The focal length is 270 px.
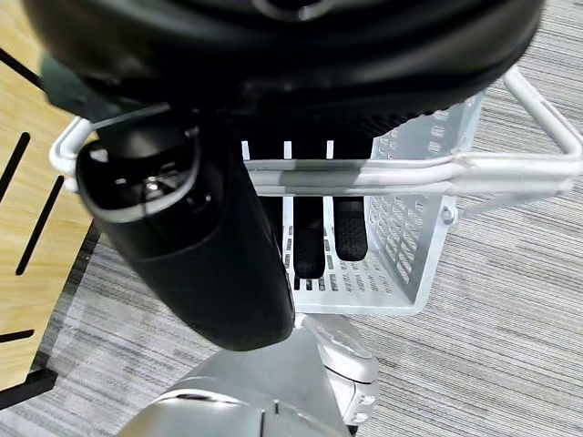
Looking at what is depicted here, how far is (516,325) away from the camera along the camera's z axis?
1.832 feet

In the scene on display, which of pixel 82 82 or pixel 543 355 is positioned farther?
pixel 543 355

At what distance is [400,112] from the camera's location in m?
0.070

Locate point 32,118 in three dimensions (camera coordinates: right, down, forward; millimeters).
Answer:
(-418, -174, 439)

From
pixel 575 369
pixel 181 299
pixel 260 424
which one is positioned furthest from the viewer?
pixel 575 369

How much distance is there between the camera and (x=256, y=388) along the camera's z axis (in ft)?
0.605

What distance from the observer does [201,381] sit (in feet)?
0.582

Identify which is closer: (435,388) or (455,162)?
(455,162)

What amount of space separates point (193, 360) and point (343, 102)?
686 mm

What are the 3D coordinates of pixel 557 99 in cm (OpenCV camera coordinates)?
(62.3, -29.5, 63.0)

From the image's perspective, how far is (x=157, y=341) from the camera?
0.634 metres

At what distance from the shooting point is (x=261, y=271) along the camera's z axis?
0.259 feet

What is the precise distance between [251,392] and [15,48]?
565mm

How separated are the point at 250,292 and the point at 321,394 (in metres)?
0.182

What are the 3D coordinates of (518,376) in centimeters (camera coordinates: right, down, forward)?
(45.4, 29.9, 54.1)

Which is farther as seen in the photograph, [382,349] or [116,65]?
[382,349]

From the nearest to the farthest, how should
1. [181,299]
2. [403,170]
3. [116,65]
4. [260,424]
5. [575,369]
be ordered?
[116,65]
[181,299]
[403,170]
[260,424]
[575,369]

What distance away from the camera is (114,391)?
623 millimetres

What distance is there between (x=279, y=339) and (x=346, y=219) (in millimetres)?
61

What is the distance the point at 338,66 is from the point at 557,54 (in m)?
0.954

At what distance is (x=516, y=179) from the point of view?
121mm

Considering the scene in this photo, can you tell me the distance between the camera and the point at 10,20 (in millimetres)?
368

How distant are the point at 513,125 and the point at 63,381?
1211 millimetres
